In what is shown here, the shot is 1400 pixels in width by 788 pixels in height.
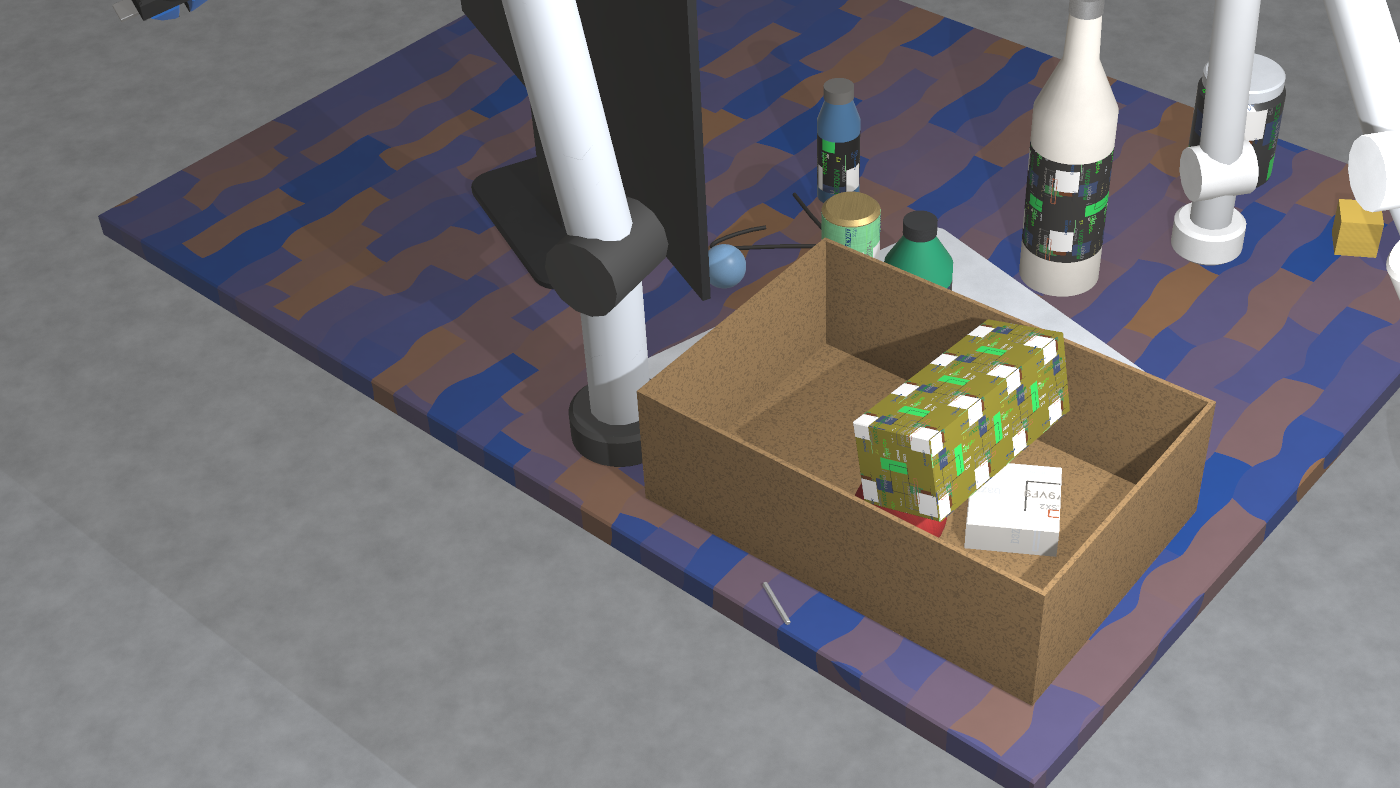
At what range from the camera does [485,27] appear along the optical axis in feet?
6.554

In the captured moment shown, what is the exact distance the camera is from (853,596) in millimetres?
1471

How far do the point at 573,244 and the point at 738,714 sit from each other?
125.0cm

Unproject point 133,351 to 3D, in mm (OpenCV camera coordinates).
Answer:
(-991, -74, 3260)

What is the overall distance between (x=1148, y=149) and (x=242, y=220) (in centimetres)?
95.0

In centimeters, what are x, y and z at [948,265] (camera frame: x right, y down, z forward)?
(21.8, -11.3, 163.8)

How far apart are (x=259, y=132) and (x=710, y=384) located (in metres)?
0.739

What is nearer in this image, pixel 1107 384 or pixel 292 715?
pixel 1107 384

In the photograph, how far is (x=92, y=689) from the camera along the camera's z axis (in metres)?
2.672

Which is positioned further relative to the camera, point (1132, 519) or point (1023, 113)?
point (1023, 113)

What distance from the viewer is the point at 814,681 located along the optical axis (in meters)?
2.626

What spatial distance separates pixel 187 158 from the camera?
3.724 m

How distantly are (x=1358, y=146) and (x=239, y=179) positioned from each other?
119.3cm

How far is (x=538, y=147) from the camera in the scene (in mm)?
1865

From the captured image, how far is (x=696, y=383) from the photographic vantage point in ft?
5.160

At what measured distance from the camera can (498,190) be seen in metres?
1.937

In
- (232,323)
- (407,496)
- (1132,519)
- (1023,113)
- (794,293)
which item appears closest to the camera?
(1132,519)
